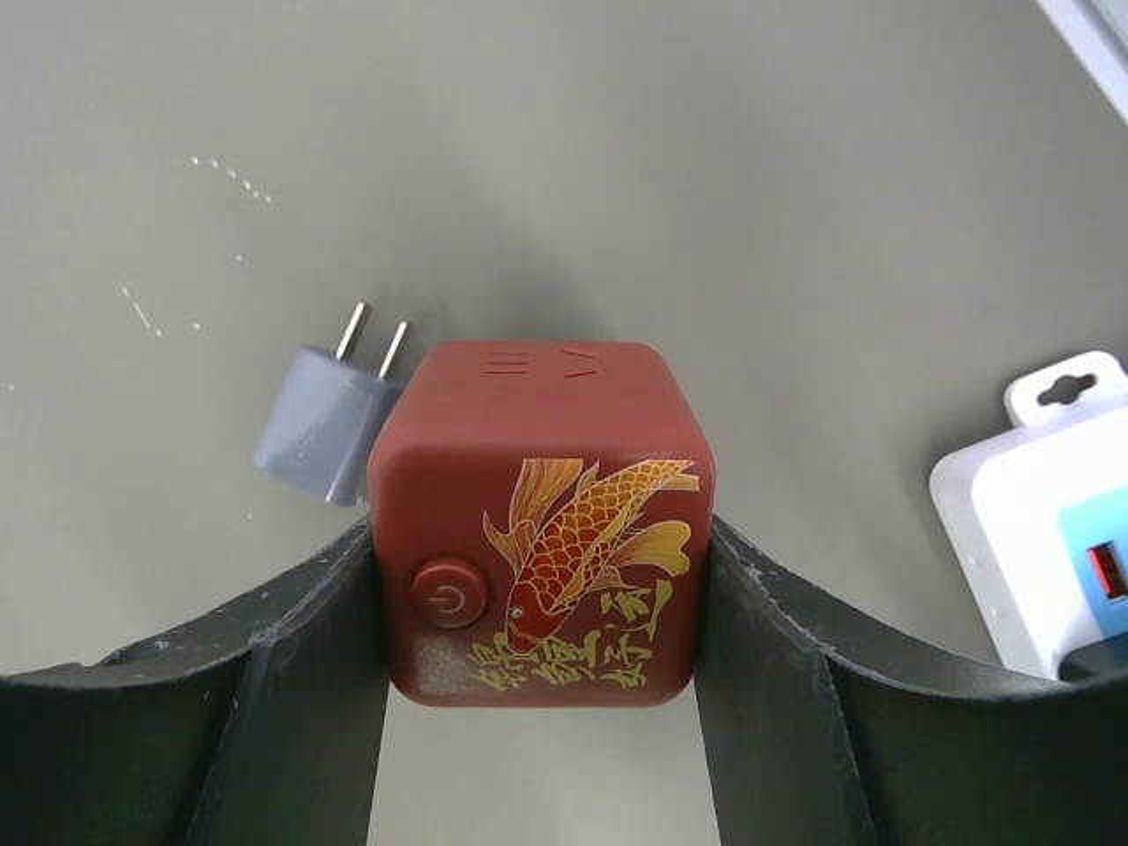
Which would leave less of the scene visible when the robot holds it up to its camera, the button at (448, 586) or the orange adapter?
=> The orange adapter.
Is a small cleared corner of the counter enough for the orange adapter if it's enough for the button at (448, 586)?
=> No.
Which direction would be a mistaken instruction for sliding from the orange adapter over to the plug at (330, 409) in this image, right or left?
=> Right.
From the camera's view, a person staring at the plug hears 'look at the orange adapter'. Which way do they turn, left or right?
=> Right.
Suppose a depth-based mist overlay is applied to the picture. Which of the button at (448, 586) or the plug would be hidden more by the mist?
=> The plug.
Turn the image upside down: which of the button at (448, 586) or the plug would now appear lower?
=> The plug.
